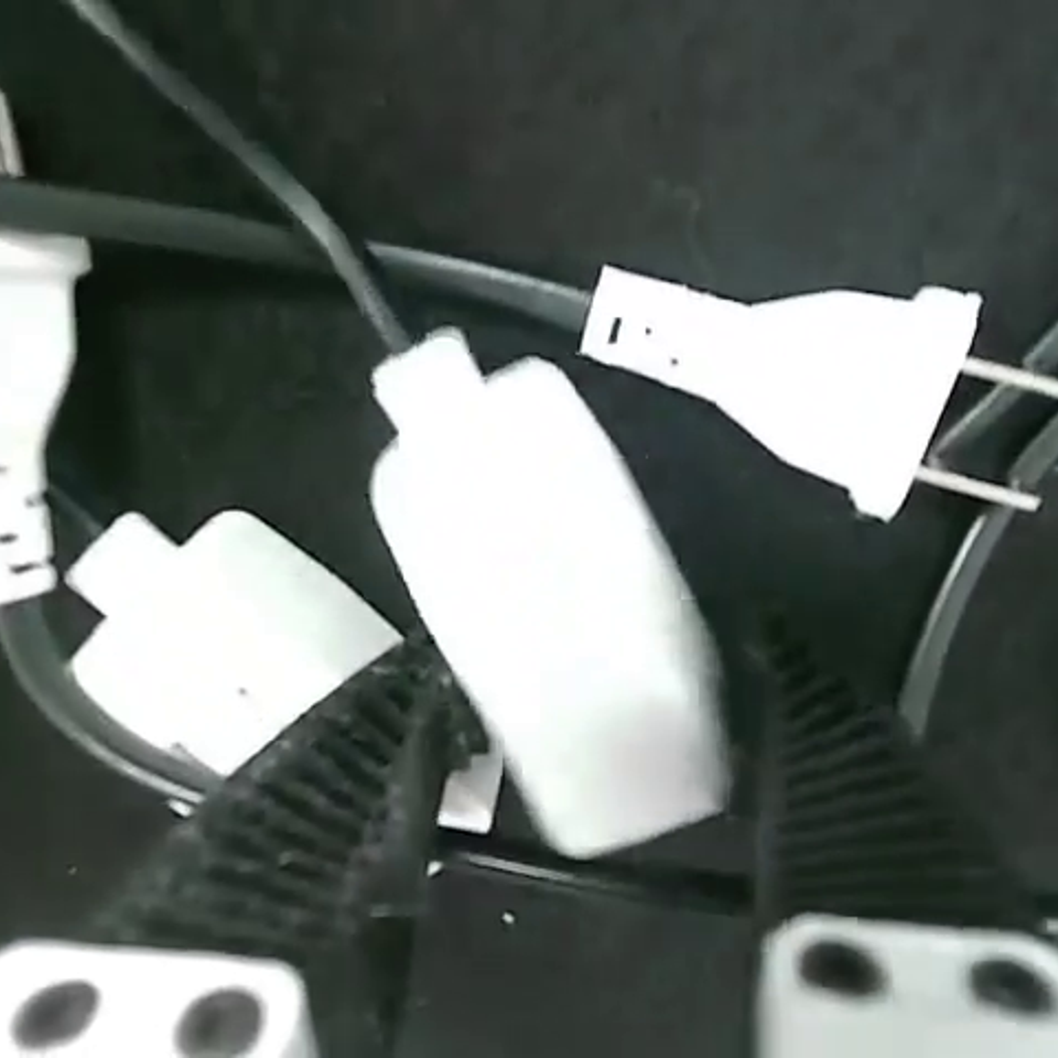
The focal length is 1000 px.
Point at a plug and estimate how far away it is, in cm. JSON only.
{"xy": [818, 397], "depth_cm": 10.9}
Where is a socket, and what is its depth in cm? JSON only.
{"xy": [547, 640], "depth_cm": 10.9}
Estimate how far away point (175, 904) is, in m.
0.085
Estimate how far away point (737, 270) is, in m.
0.114
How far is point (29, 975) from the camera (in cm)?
7.4
